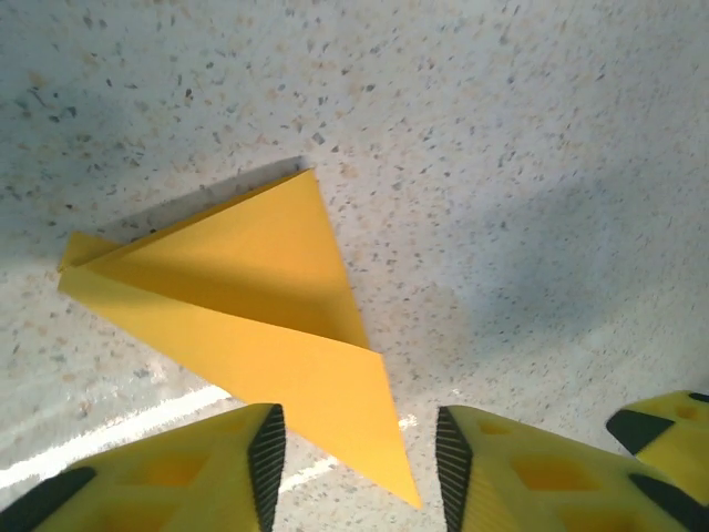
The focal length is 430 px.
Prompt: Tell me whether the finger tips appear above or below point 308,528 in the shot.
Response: Above

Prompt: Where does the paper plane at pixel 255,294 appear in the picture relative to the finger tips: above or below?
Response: Above

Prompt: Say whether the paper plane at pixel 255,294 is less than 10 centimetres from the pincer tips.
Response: Yep

